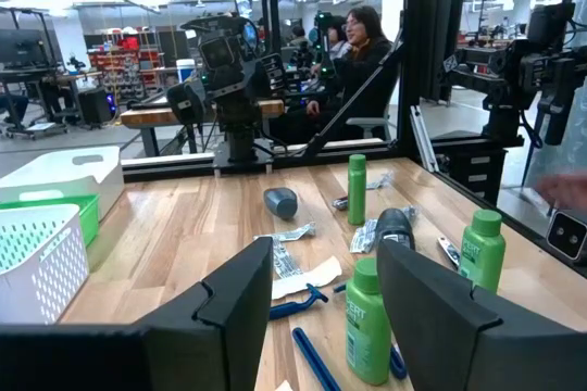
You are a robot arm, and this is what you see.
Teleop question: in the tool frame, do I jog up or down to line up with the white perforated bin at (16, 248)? down
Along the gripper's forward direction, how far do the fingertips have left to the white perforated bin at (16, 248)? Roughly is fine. 26 centimetres
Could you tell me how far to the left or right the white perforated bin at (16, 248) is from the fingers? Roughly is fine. 34 centimetres left
